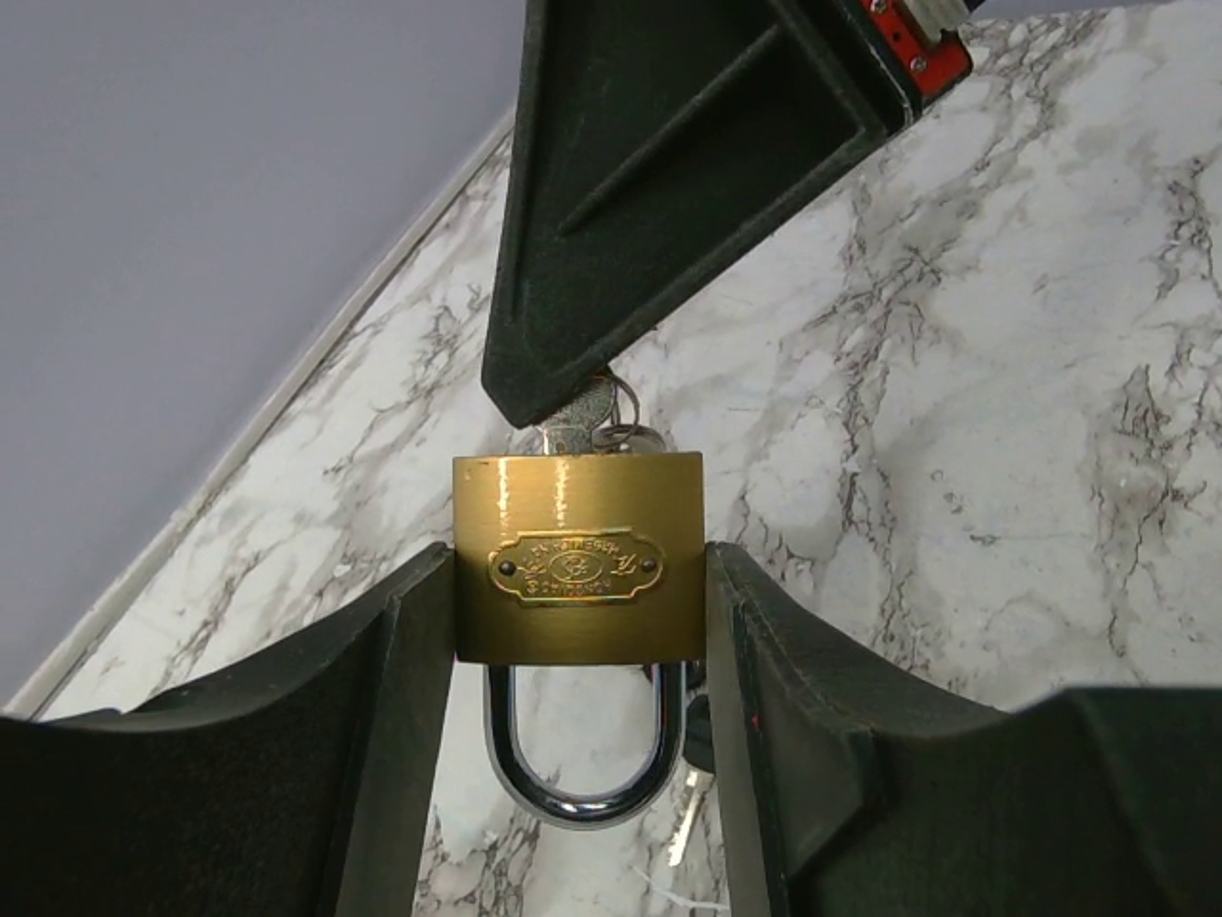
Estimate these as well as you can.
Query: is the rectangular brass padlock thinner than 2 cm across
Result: No.
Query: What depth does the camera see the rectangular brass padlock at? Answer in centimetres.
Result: 13.5
